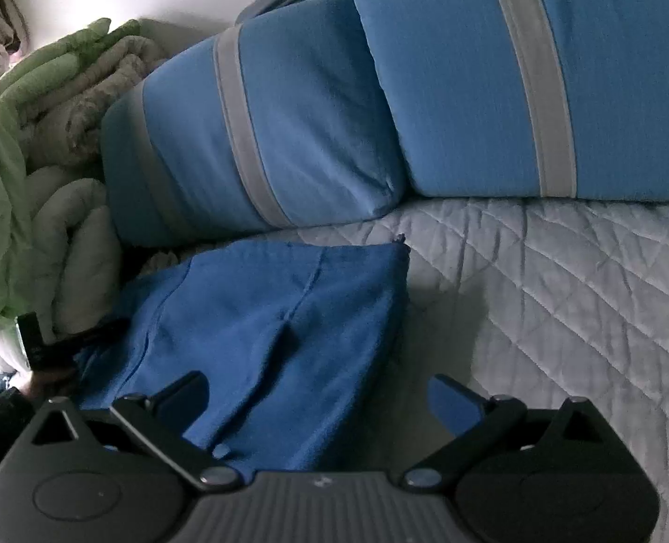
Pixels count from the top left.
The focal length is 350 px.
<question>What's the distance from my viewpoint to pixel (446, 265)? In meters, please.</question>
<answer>Maybe 0.333 m.</answer>
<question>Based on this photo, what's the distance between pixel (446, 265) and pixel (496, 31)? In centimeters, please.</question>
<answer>Around 24.9 cm.</answer>
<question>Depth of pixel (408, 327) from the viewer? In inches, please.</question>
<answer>Approximately 11.9 in.</answer>
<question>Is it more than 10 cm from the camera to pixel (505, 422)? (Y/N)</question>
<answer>N.</answer>
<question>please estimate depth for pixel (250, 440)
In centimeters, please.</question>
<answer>Close to 22.5 cm.</answer>
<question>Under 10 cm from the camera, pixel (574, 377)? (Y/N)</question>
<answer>N.</answer>
